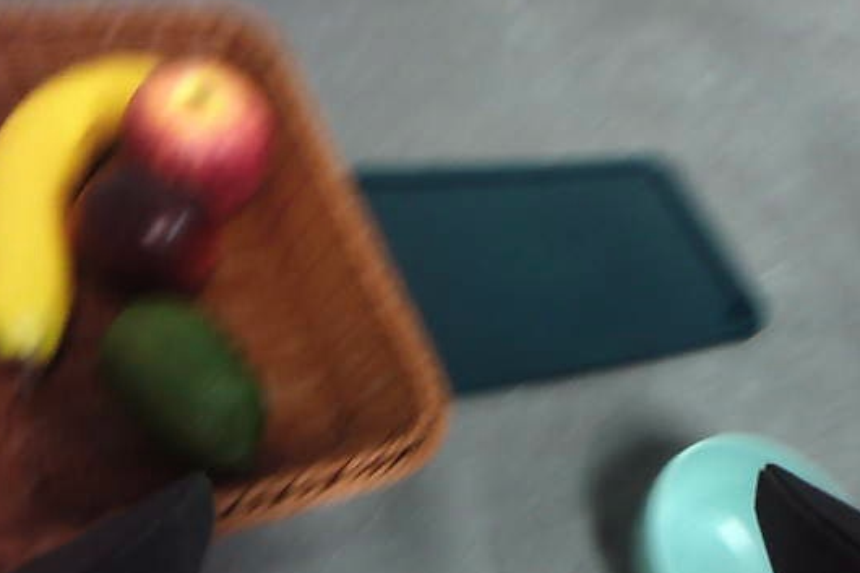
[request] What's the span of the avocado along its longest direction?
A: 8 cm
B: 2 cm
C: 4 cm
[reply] A
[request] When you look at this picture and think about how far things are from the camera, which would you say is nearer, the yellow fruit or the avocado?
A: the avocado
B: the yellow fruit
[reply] A
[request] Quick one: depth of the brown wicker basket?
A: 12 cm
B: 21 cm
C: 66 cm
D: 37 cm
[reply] D
